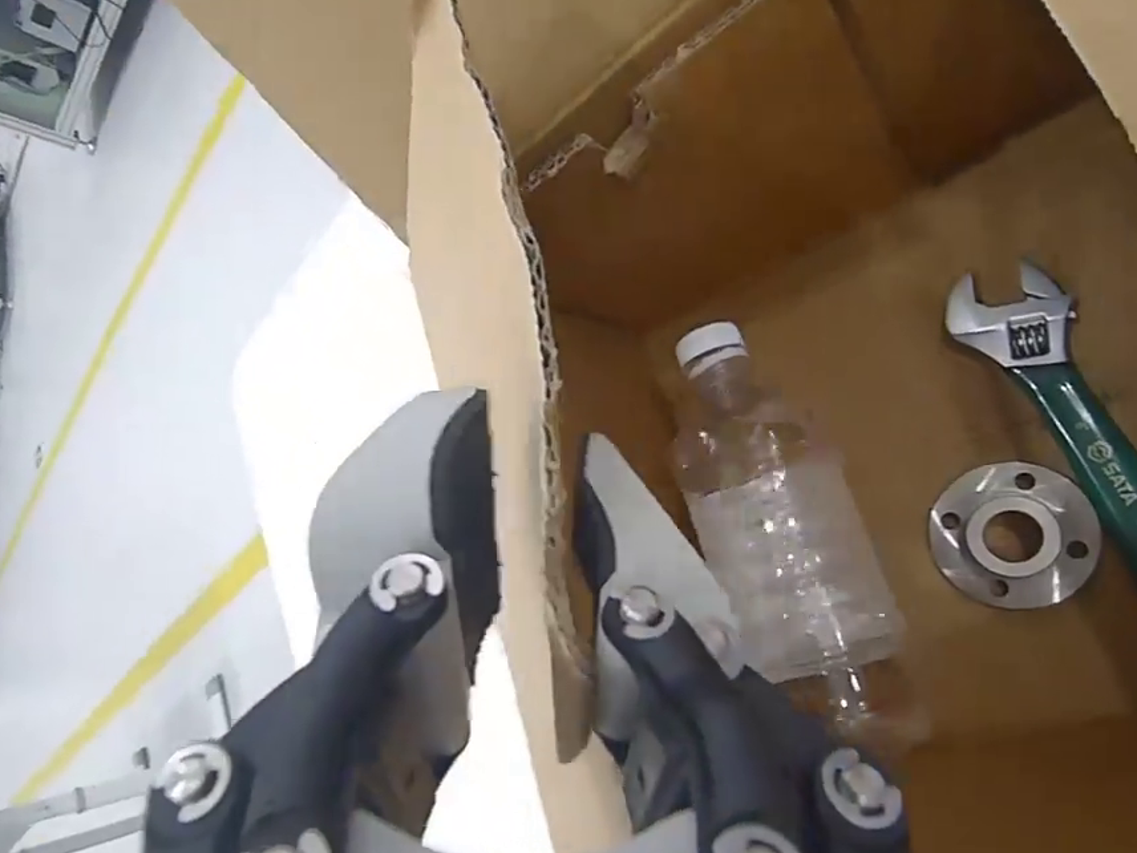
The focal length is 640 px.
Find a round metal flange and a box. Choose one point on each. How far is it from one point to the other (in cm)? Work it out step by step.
Round metal flange: pixel (1024, 489), depth ≈ 23.8 cm
Box: pixel (659, 41), depth ≈ 18.4 cm
Offset in the image plane ≈ 20.4 cm
Depth offset = 23.8 - 18.4 = 5.4 cm
Distance = sqrt(offset in the image plane^2 + depth offset^2) = sqrt(20.4^2 + 5.4^2) = 21.1 cm
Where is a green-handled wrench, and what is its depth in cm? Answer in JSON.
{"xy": [1024, 334], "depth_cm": 23.6}
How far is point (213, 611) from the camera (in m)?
1.958
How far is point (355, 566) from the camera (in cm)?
9.7
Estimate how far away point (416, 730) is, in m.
0.089
